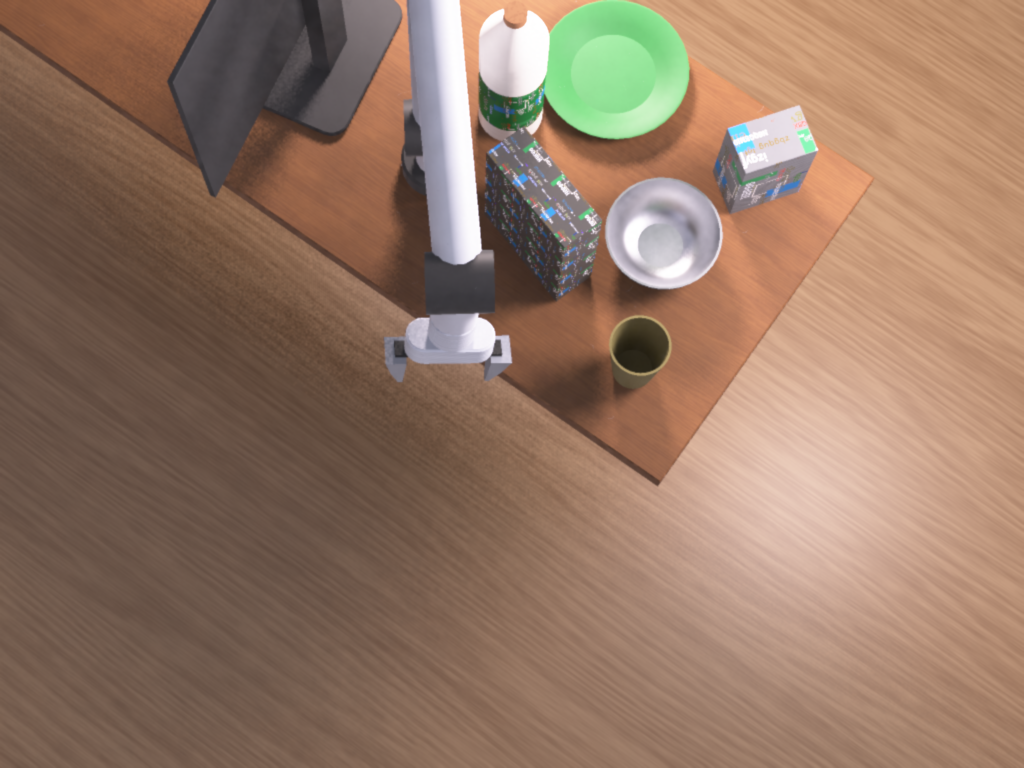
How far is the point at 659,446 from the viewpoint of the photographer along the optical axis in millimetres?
2491

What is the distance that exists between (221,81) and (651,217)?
2.095 feet

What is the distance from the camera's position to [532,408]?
328.6cm

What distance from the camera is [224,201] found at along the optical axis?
11.057ft

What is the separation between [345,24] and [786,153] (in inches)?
25.41

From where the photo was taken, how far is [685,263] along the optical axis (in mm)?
2549

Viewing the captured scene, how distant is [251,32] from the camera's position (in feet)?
7.45

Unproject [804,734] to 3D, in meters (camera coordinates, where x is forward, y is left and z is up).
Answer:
(3.155, -0.487, -0.584)

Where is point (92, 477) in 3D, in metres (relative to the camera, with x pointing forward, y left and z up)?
(3.239, 0.718, -0.160)

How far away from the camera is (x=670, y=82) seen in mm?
2608

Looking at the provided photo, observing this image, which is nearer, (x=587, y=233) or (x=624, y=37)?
(x=587, y=233)

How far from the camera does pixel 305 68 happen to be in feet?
8.54

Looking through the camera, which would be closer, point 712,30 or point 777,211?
point 777,211

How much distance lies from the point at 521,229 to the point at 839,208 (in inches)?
17.96

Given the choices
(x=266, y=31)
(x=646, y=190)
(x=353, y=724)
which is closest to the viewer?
(x=266, y=31)

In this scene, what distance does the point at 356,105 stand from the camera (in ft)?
8.51

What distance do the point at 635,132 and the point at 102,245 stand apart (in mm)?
1179

